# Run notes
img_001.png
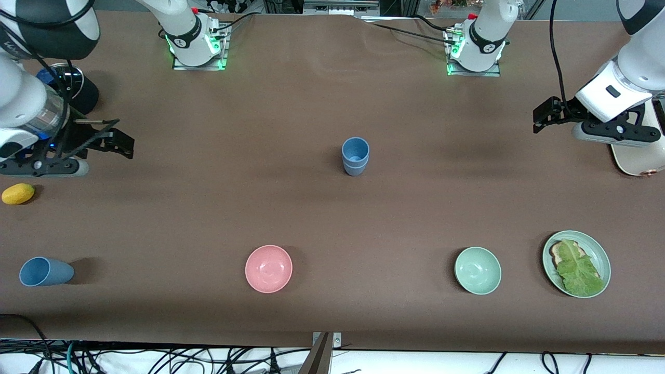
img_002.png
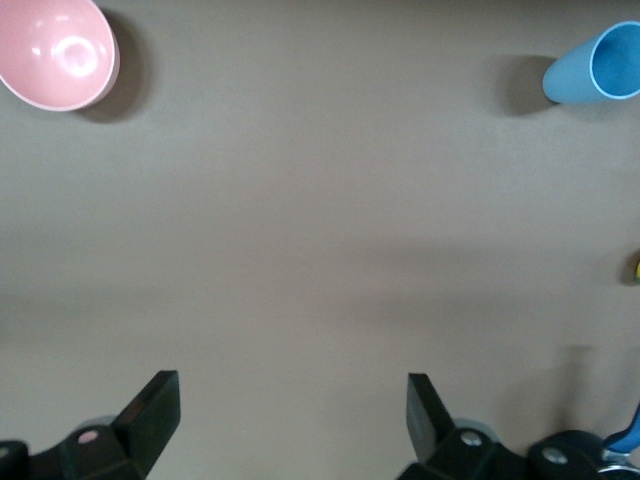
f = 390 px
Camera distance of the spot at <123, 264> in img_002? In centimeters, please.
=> 53.0 centimeters
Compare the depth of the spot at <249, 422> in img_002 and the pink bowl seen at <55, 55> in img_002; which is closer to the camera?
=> The pink bowl seen at <55, 55> in img_002
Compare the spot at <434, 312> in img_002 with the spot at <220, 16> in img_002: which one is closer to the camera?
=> The spot at <220, 16> in img_002
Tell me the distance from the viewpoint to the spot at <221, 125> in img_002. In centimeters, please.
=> 50.2 centimeters
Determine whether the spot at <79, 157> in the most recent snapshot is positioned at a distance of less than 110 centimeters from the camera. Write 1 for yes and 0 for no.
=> 1
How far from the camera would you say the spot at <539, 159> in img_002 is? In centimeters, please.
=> 53.2 centimeters
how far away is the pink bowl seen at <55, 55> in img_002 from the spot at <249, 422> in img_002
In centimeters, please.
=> 56.0 centimeters
